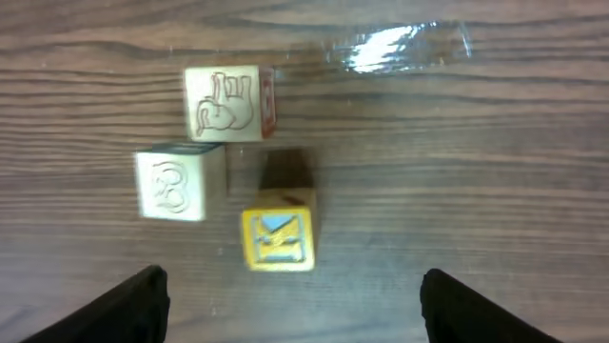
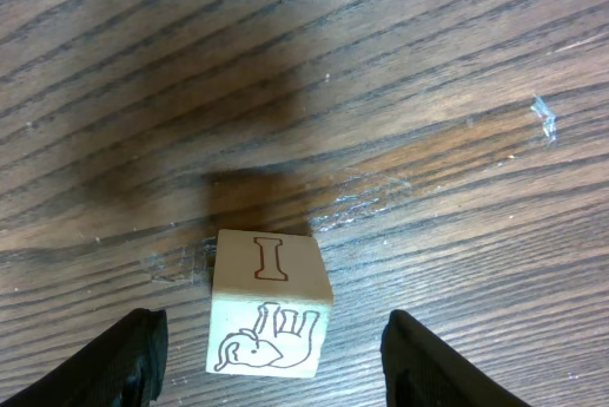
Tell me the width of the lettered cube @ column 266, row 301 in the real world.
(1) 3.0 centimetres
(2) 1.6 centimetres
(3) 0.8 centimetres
(1) 3.0 centimetres
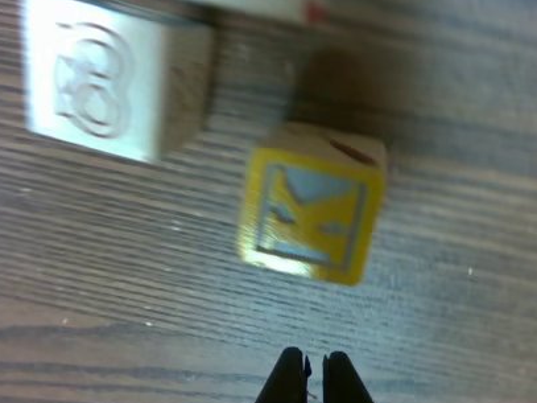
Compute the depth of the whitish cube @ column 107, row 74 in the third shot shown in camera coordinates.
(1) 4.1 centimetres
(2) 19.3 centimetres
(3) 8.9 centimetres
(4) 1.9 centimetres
(3) 8.9 centimetres
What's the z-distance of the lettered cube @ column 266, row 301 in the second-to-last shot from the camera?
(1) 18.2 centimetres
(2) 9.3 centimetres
(2) 9.3 centimetres
